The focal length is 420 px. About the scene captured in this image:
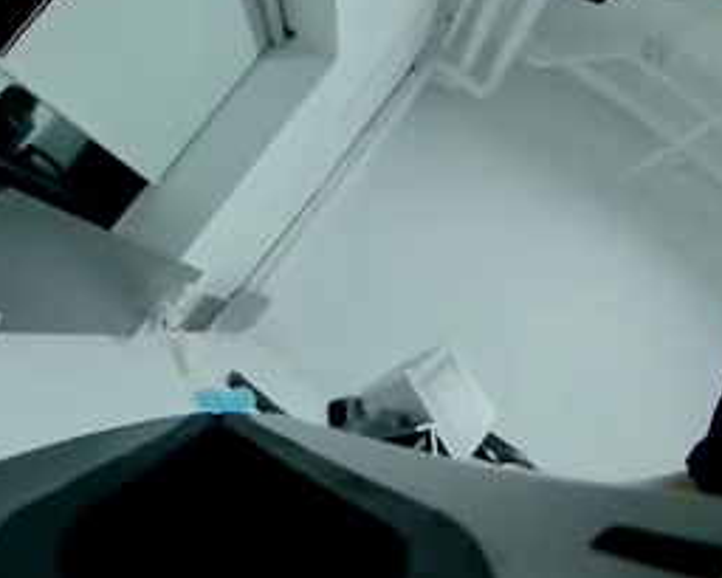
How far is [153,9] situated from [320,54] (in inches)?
23.37

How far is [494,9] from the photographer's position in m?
1.86

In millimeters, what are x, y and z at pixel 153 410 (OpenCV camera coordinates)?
(-396, 258, 787)

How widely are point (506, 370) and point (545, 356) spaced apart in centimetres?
24.3

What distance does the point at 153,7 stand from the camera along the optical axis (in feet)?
2.14

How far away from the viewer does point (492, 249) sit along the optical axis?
251.8 cm

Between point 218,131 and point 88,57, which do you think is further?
point 218,131

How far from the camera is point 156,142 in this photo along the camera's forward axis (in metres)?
0.96

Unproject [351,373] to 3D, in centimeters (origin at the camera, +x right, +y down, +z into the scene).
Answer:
(-4.5, 46.3, 241.8)

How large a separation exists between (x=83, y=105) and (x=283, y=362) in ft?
6.22

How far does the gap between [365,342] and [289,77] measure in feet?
5.21

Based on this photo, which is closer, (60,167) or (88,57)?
(88,57)

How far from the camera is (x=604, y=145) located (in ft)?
8.60

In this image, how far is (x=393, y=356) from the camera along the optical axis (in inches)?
96.14

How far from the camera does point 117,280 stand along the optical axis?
0.73 metres

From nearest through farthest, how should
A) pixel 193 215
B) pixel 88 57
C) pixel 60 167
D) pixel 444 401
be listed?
1. pixel 444 401
2. pixel 88 57
3. pixel 60 167
4. pixel 193 215

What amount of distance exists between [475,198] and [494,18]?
98.6cm

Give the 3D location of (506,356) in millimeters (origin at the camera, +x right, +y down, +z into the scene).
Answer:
(805, 378, 2492)

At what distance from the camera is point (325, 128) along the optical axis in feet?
5.01

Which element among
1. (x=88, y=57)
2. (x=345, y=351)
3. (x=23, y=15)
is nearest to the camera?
(x=23, y=15)

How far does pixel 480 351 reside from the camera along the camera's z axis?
2.48 meters

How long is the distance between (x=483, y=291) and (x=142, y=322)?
76.67 inches
